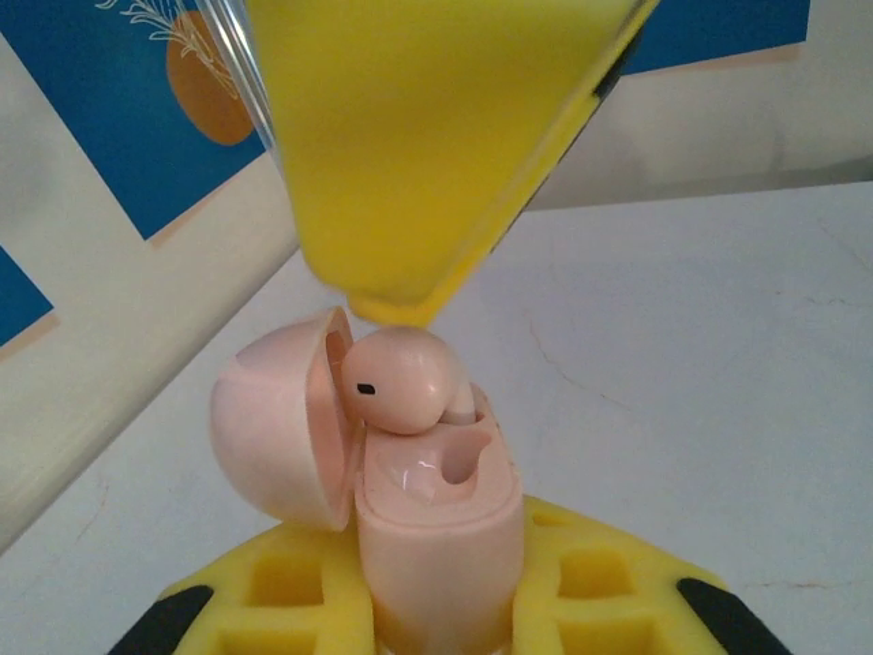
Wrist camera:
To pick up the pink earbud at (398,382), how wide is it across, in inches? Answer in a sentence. The width across the pink earbud at (398,382) works out to 0.6 in.
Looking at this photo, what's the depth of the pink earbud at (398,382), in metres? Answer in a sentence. The z-distance from the camera to the pink earbud at (398,382) is 0.068 m.
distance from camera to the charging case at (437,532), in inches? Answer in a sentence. From the viewpoint of this photo, the charging case at (437,532) is 2.3 in away.
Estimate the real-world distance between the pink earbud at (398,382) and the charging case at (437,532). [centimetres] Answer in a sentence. Measured in 3D, the distance from the pink earbud at (398,382) to the charging case at (437,532) is 1.9 cm.
